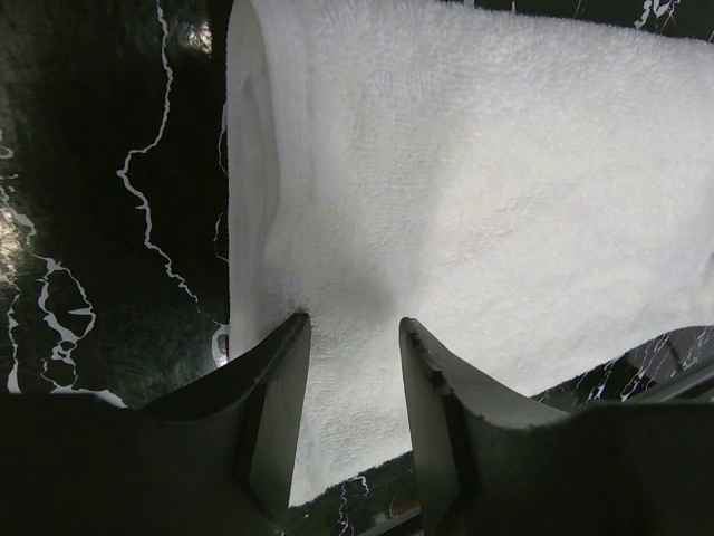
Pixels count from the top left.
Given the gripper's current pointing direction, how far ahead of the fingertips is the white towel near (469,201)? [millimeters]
Roughly 36 millimetres.

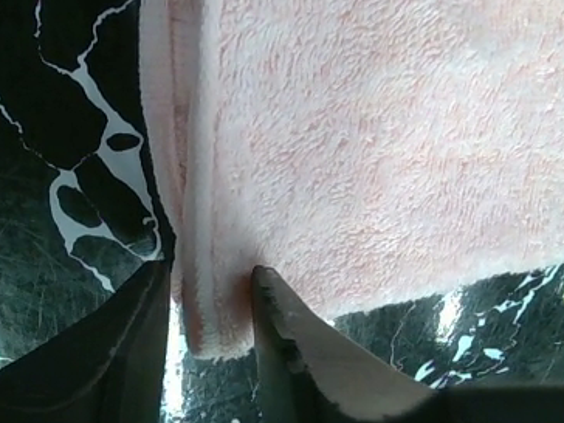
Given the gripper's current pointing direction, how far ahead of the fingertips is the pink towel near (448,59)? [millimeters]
Roughly 30 millimetres.

